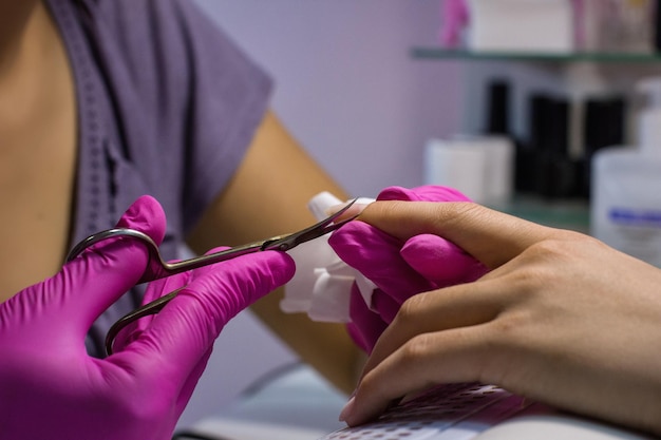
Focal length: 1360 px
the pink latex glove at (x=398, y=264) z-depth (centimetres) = 49.4
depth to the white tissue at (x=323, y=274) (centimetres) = 53.7
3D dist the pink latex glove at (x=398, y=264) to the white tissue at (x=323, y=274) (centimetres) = 5.1
